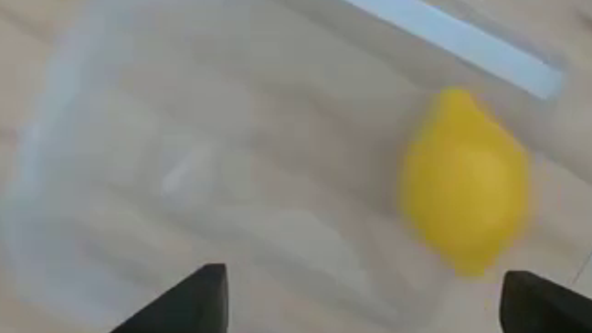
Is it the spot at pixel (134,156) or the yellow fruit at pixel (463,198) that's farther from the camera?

The spot at pixel (134,156).

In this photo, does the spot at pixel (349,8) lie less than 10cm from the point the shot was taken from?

No.

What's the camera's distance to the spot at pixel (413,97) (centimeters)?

22.6cm.

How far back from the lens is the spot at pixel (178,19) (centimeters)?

22.6cm.

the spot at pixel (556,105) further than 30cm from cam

No.

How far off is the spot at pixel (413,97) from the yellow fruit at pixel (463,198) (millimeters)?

49mm.

